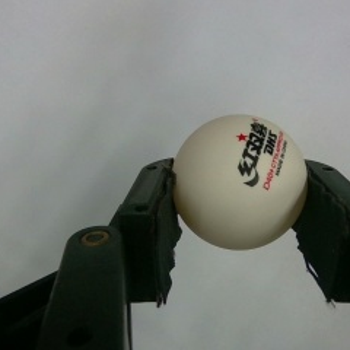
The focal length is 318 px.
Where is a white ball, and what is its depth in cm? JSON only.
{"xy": [241, 180], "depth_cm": 8.6}
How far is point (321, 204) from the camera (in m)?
0.086
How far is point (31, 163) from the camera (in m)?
0.220
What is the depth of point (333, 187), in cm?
8.6
